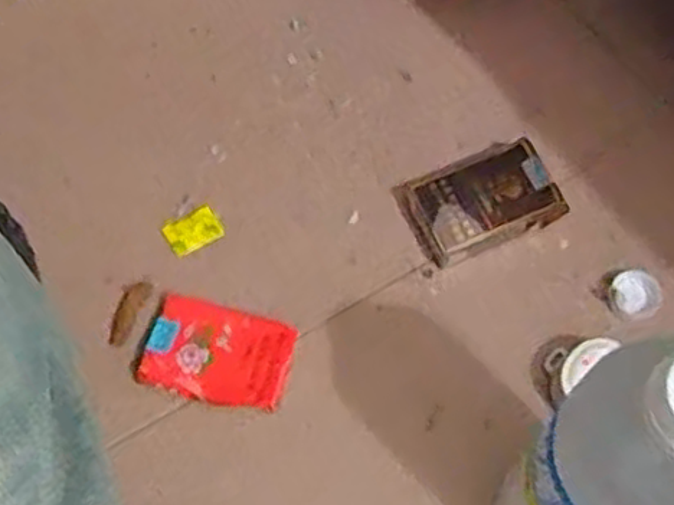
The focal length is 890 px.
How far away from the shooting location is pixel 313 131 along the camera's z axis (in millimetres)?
640

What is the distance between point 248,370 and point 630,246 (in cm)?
26.5

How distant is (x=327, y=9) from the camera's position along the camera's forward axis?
68.3 centimetres

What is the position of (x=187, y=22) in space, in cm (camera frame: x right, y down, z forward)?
(-11.3, -17.5, 68.1)

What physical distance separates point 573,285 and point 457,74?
0.187 m

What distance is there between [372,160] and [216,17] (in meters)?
0.171

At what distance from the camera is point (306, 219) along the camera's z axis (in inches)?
23.69

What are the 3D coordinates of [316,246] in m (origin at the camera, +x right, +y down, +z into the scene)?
(-0.014, -0.004, 0.591)

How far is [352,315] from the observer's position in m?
0.570

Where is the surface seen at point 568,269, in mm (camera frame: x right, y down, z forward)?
(151, 11, 581)

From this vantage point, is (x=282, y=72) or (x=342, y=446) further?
(x=282, y=72)

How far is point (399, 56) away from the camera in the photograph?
66.8 centimetres

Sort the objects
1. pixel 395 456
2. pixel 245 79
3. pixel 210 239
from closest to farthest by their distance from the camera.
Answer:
pixel 395 456 → pixel 210 239 → pixel 245 79

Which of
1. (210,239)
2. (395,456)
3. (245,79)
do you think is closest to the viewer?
(395,456)

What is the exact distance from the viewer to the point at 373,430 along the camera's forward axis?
542 millimetres

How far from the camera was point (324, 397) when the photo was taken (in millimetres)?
552

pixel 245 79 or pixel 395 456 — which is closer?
pixel 395 456

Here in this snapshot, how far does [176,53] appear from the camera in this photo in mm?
671

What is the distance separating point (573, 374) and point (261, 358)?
7.35 inches

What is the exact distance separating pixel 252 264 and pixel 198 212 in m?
0.052

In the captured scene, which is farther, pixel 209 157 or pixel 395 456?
pixel 209 157

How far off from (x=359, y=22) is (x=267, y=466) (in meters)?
0.341

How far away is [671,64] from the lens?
25.21 inches
